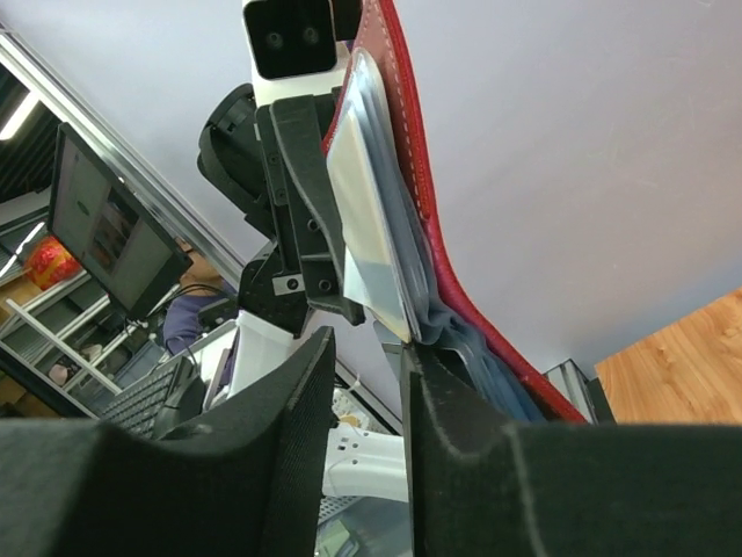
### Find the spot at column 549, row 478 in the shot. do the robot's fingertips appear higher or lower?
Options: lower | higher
higher

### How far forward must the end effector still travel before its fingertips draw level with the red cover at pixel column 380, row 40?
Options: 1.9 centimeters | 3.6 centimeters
3.6 centimeters

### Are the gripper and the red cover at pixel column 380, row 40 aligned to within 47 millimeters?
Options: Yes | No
No

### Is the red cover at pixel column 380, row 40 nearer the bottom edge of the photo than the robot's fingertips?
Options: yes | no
no

